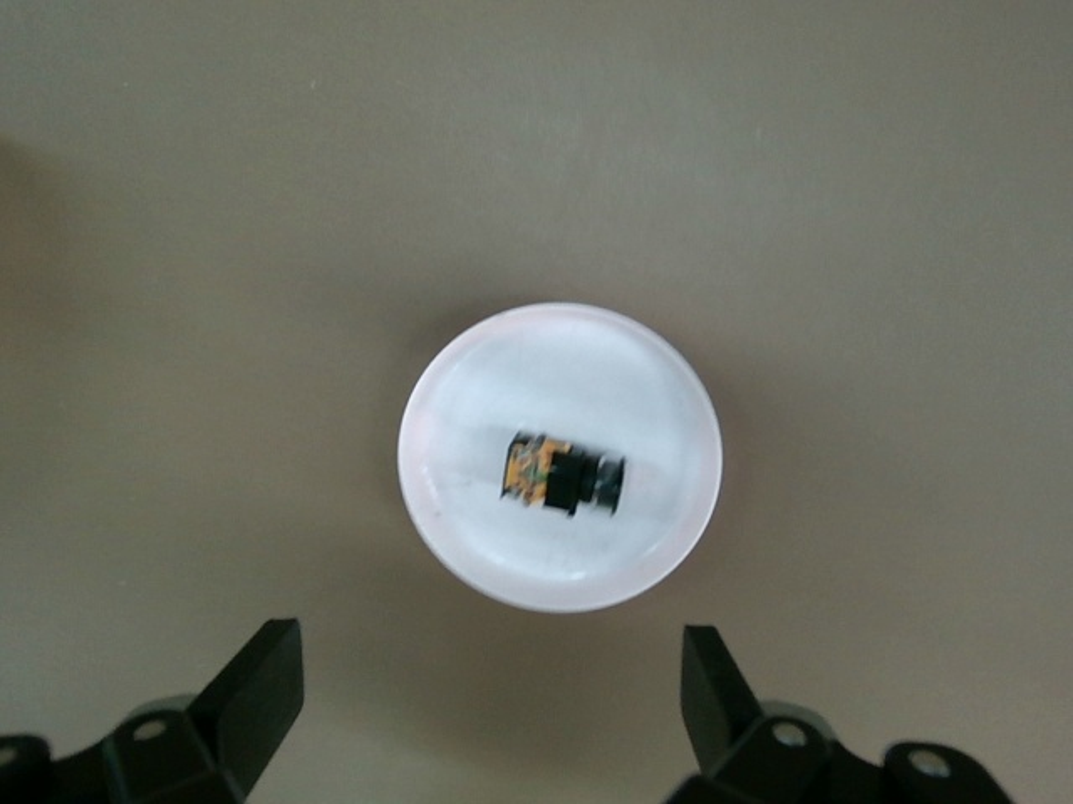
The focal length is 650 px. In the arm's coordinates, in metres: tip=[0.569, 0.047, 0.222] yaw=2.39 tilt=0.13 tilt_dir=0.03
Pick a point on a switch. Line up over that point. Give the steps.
Switch: at (560, 478)
Where the gripper would land: (553, 428)
Gap right in the picture ≈ 0.005 m
Gap up in the picture ≈ -0.021 m
Picture right, in the arm's axes = (cos(yaw), sin(yaw)) = (cos(2.39), sin(2.39)) = (-0.731, 0.683)
Picture up, in the arm's axes = (-sin(yaw), cos(yaw)) = (-0.683, -0.731)
Move = gap right × picture right + gap up × picture up = 0.005 × (-0.731, 0.683) + (-0.021) × (-0.683, -0.731) = (0.011, 0.019) m
Goal = tip + move = (0.569, 0.047) + (0.011, 0.019) = (0.580, 0.066) m
Length of the move = √(0.011² + 0.019²) = 0.022 m
Lined up before moving (within 0.02 m)? 0.022 ≥ 0.02, so no
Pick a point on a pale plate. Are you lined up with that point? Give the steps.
Pale plate: at (478, 553)
Where the gripper would land: (553, 428)
Gap right in the picture ≈ -0.047 m
Gap up in the picture ≈ -0.080 m
Picture right, in the arm's axes = (cos(yaw), sin(yaw)) = (cos(2.39), sin(2.39)) = (-0.731, 0.683)
Picture up, in the arm's axes = (-sin(yaw), cos(yaw)) = (-0.683, -0.731)
Move = gap right × picture right + gap up × picture up = -0.047 × (-0.731, 0.683) + (-0.080) × (-0.683, -0.731) = (0.089, 0.026) m
Goal = tip + move = (0.569, 0.047) + (0.089, 0.026) = (0.658, 0.073) m
Length of the move = √(0.089² + 0.026²) = 0.093 m
Lined up (within 0.02 m)? 0.093 ≥ 0.02, so no
